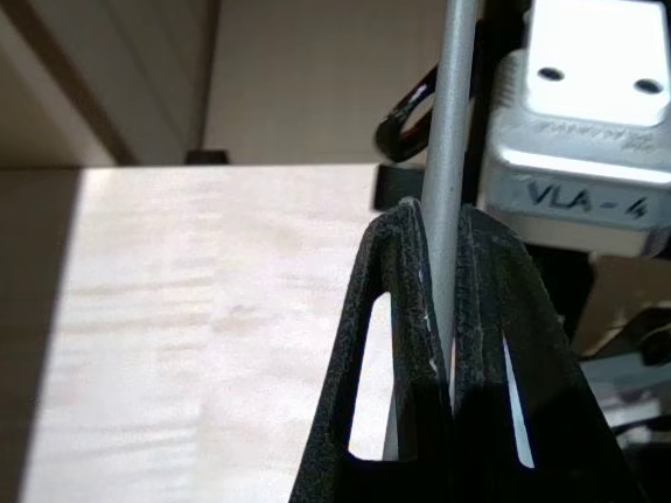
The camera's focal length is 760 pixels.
1. How much further from the lens than pixel (651,194) is pixel (156,32), in centimetres? Roughly is fine. Digits only.
92
2. Between pixel (70,419) and pixel (399,64), how much farther out is the latter, in centimetres? Roughly is fine. Digits only.
94
3. How far away does pixel (240,179) sit from the point where this was shot, in centimetres? Roughly is fine. Digits only.
41
4. More than 20 cm between the camera and pixel (219,417)? (Y/N)
Y
5. Estimate the true distance between pixel (240,179) and pixel (651,194). I need it in centimetres. Roughly is fine. Digits only.
29
6. Where along the depth axis is pixel (284,358), counting from the camera, in centimetres? Roughly is fine. Digits only.
37
